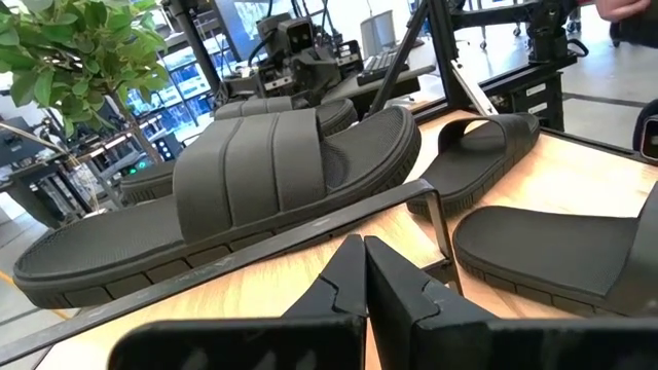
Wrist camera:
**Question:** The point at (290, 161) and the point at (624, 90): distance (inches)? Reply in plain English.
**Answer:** Going straight from the point at (290, 161) to the point at (624, 90) covers 112.8 in.

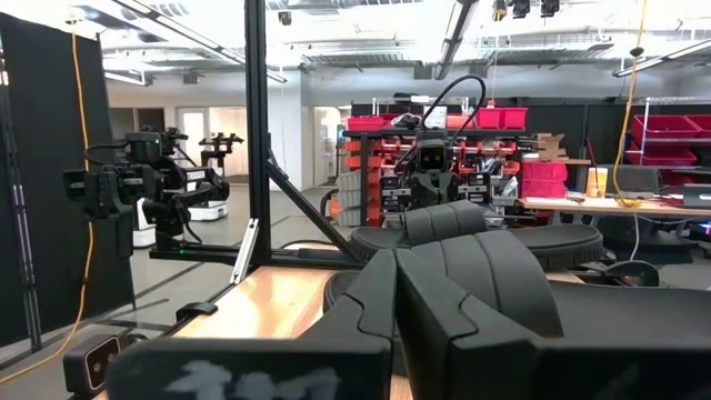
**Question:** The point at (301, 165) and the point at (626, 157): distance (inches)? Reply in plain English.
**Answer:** Going straight from the point at (301, 165) to the point at (626, 157) covers 146.6 in.

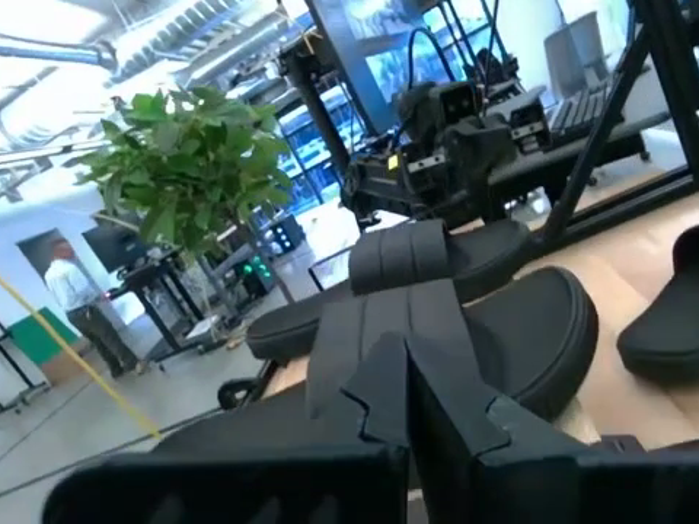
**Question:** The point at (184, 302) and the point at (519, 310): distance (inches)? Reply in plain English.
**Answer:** Going straight from the point at (184, 302) to the point at (519, 310) covers 160.3 in.

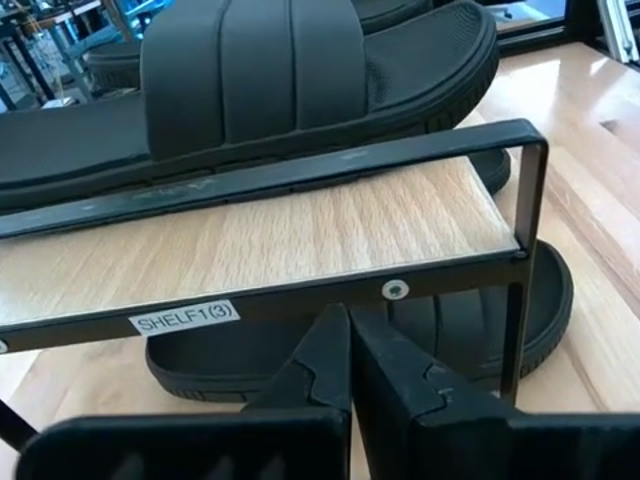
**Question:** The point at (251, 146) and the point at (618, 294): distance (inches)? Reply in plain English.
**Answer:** Going straight from the point at (251, 146) to the point at (618, 294) covers 10.2 in.

